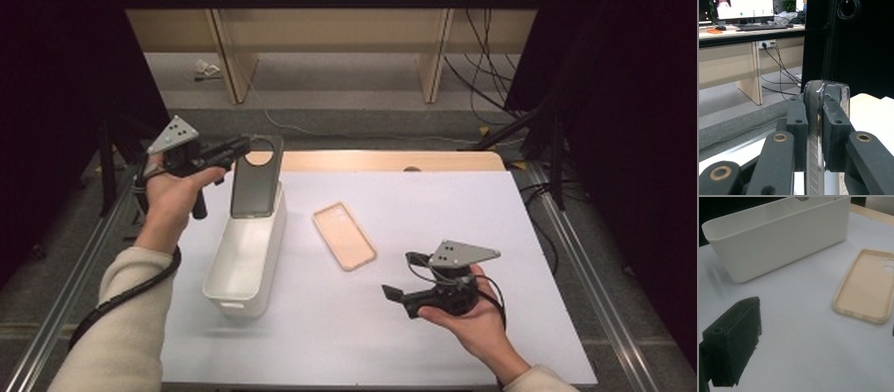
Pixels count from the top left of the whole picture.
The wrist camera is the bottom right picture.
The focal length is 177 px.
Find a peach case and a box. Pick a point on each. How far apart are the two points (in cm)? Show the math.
Peach case: at (869, 284), depth ≈ 29.3 cm
Box: at (777, 235), depth ≈ 30.4 cm
Difference in the image plane ≈ 17.6 cm
Depth difference = 30.4 − 29.3 = 1.1 cm
Total distance = √(difference in the image plane² + depth difference²) = √(17.6² + 1.1²) = 17.6 cm
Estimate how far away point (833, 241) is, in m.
0.383
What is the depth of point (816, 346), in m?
0.225
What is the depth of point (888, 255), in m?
0.338
